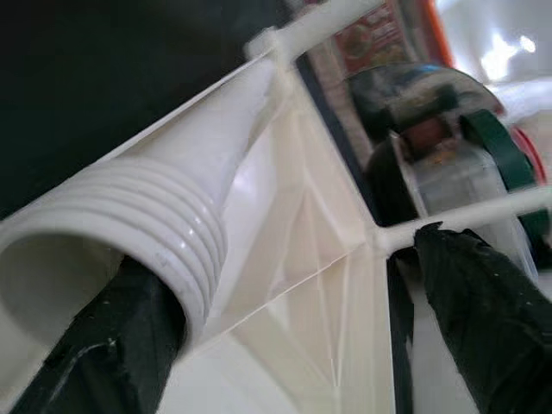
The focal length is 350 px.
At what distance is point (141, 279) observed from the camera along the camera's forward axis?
6.7 centimetres

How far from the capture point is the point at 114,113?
0.723 ft

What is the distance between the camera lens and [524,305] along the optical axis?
6.5 cm

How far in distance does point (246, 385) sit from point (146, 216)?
209 mm

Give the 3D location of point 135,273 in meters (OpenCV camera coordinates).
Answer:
(-0.028, 0.013, 0.068)

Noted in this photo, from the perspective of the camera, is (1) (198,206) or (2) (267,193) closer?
(1) (198,206)

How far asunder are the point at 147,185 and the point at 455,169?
73.7 centimetres

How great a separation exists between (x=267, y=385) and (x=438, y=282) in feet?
0.685

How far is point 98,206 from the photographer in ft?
0.226

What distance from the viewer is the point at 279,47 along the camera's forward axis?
0.392 m

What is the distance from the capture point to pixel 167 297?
0.072 metres

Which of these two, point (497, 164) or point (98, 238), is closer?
point (98, 238)

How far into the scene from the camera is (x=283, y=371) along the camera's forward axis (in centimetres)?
27.7

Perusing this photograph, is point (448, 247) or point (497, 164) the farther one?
point (497, 164)

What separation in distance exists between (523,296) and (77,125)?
0.700 ft

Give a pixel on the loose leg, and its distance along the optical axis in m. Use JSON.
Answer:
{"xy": [165, 198], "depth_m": 0.077}

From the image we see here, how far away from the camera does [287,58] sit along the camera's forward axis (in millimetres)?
397

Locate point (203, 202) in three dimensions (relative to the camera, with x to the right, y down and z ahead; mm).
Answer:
(-19, -1, 88)
